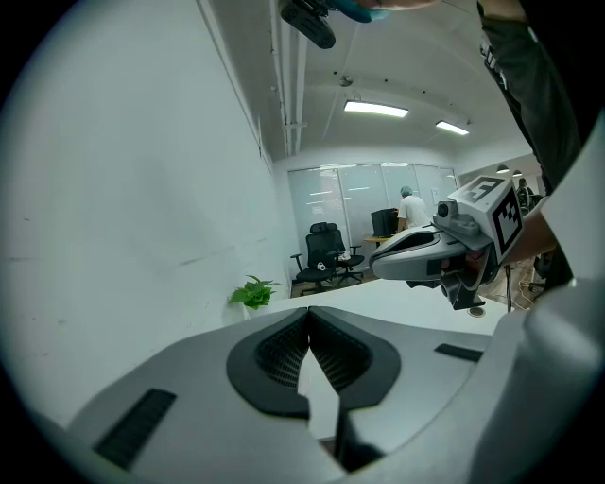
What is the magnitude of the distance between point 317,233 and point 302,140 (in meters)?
2.17

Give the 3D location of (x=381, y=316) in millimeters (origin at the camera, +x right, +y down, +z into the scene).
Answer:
(280, 278, 449)

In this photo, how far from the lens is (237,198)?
72.8cm

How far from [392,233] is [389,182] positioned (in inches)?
61.76

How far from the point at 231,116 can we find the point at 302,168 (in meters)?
2.44

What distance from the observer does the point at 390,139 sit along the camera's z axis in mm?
2953

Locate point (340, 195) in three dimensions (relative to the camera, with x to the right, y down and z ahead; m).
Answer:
(0.799, -1.010, 3.041)

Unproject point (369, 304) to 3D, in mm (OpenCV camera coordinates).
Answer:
(269, 271, 539)

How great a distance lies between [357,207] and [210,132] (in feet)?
10.15

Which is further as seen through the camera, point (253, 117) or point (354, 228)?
point (354, 228)

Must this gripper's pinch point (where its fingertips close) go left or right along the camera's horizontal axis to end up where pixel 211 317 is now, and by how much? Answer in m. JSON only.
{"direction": "left", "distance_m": 0.283}

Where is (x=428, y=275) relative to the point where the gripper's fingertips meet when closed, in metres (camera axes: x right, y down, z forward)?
(0.129, -0.014, 0.016)

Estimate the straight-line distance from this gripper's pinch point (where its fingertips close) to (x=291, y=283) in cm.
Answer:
298.1

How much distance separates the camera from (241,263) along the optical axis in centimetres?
65.6

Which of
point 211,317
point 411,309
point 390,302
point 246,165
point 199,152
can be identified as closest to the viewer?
point 211,317

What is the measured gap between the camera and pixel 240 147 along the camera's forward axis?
83.2cm

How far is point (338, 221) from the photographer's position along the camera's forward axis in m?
3.08

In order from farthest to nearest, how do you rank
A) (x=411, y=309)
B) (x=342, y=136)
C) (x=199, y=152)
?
(x=342, y=136)
(x=411, y=309)
(x=199, y=152)

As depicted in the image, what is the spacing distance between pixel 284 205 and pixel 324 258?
4.611 ft

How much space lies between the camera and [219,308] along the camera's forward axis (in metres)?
0.40

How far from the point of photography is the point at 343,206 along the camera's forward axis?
10.038 feet

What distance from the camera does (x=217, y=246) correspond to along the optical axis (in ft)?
1.54

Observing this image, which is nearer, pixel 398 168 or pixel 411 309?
pixel 411 309

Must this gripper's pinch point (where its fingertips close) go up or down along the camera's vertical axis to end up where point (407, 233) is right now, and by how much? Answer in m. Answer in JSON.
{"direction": "up", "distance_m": 0.062}

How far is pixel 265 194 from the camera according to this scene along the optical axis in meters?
1.59

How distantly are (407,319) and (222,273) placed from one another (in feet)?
2.21

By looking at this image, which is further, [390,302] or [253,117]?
[253,117]
